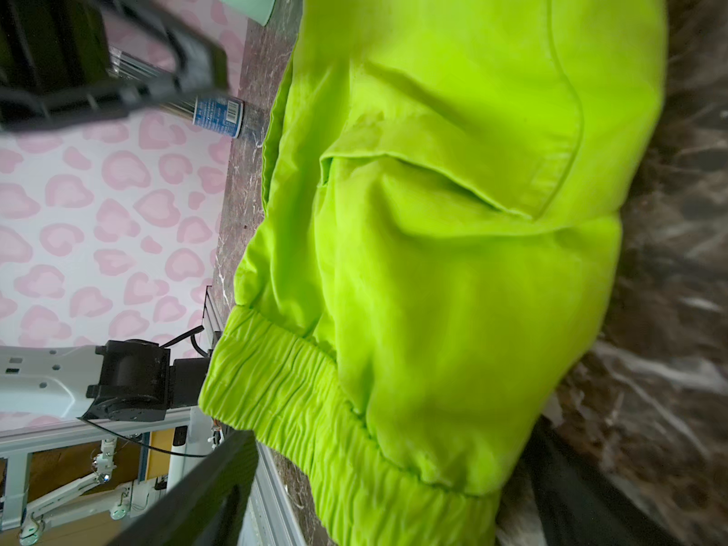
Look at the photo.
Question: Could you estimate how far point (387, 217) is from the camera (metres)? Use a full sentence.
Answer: The camera is separated from point (387, 217) by 0.092 m.

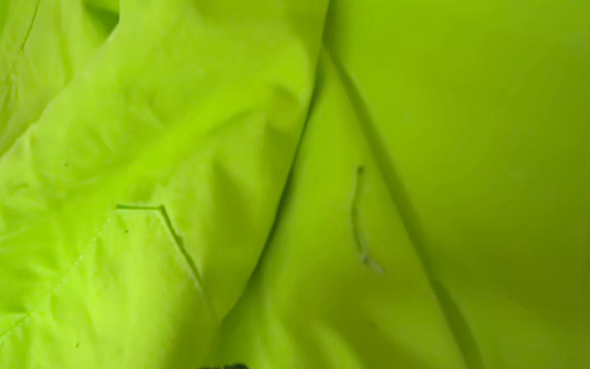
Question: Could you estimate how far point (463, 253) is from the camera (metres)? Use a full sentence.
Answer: The camera is separated from point (463, 253) by 0.135 m.

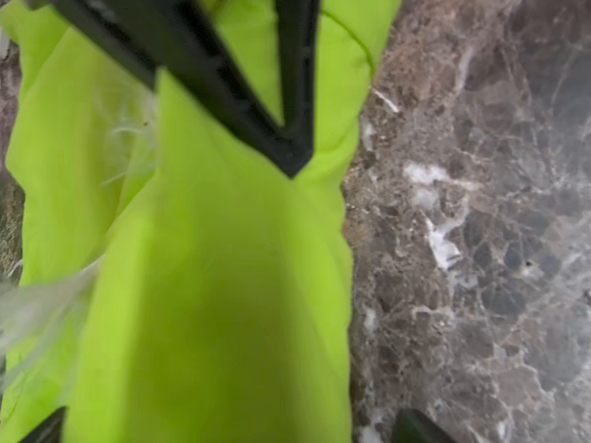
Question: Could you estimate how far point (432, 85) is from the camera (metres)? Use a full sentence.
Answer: The camera is separated from point (432, 85) by 0.156 m.

